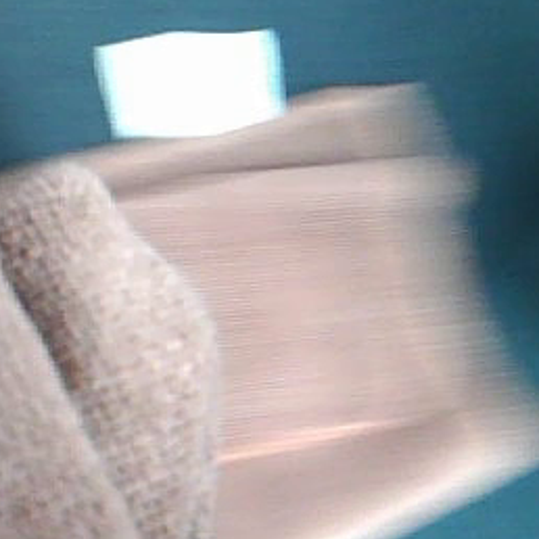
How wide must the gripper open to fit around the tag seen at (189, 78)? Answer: 3.0 centimeters
